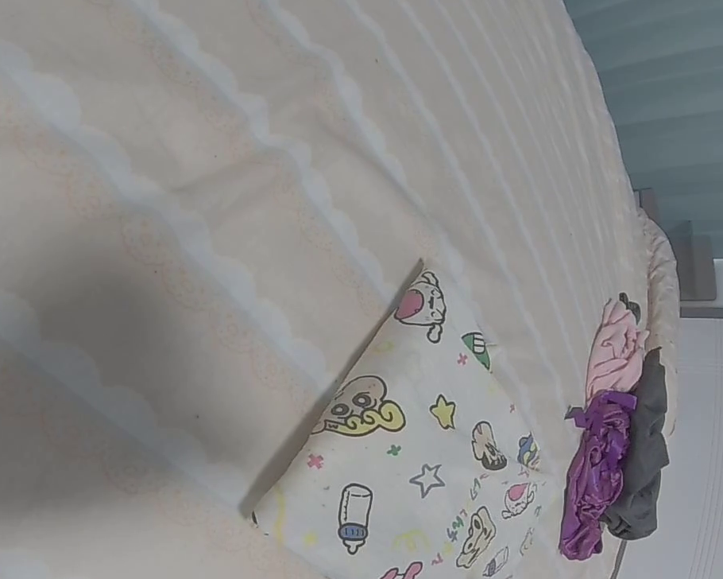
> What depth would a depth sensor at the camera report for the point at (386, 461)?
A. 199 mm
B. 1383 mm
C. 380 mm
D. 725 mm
A.
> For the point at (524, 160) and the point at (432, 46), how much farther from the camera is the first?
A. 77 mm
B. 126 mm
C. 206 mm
B.
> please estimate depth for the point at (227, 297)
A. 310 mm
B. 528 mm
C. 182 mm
C.
